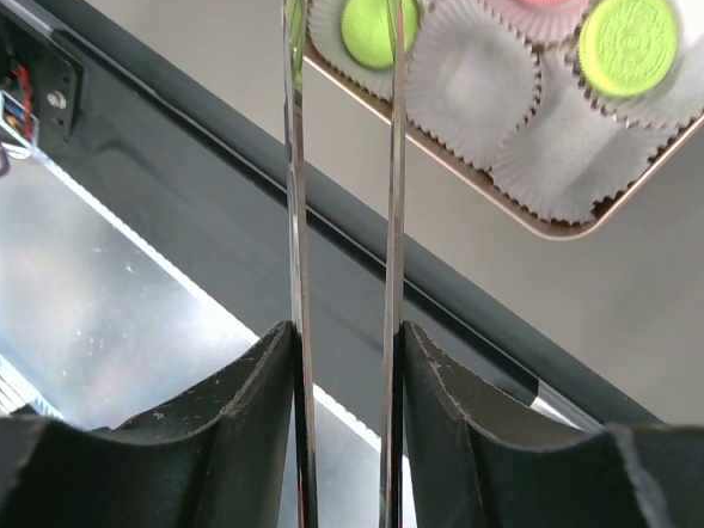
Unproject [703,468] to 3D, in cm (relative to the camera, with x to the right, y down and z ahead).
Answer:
(2.4, 1.4, 3.1)

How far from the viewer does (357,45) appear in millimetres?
262

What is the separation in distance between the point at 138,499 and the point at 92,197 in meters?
0.463

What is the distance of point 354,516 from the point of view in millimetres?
416

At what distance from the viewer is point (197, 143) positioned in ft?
1.192

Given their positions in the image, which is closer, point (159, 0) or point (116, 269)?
point (159, 0)

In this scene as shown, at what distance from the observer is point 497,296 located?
0.292 meters

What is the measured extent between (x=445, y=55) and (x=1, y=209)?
0.538 m

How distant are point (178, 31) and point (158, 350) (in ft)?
0.974

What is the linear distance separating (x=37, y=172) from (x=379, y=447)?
1.402 ft

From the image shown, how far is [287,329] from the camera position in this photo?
13.1 centimetres

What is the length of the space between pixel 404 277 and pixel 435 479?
0.245 m

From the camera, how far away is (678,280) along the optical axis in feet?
0.787

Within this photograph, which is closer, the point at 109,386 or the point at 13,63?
the point at 13,63

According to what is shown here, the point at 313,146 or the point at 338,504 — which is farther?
the point at 338,504

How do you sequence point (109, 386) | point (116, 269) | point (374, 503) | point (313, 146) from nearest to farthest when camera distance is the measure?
point (313, 146), point (374, 503), point (116, 269), point (109, 386)

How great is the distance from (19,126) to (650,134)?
0.533 meters

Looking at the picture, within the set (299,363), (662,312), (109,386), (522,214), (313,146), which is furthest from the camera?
(109,386)

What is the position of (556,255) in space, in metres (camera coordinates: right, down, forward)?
(0.117, -0.005, 0.266)

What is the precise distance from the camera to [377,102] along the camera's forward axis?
0.805 feet

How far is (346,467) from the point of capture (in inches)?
15.72

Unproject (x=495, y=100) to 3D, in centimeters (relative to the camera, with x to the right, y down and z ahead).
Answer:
(7.0, -8.0, 22.7)

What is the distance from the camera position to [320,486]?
424 mm
